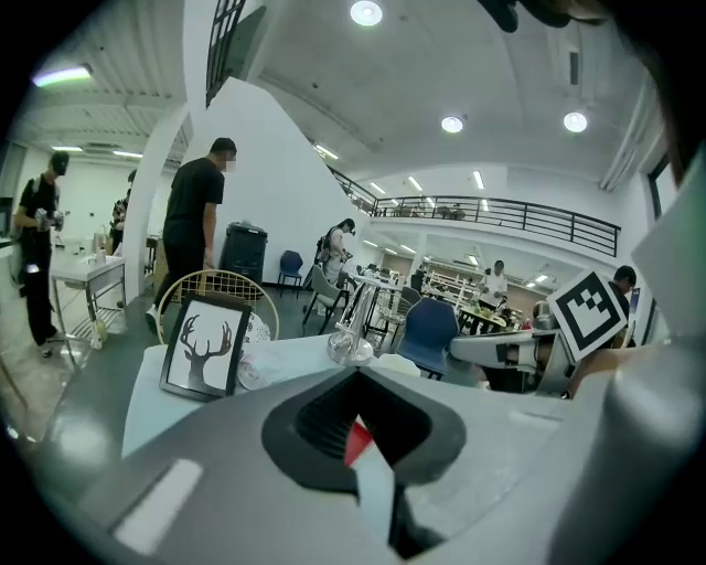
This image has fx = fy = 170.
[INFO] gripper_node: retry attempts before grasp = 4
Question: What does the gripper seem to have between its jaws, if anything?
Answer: Something with a red and white tip

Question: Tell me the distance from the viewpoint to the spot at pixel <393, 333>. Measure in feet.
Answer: 8.1 feet

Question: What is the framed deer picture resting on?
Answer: A light-coloured table

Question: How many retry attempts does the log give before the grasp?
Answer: 4 attempts

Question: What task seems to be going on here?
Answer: It isn't clear, but a gripper is being used at a table while people stand and work around the room.

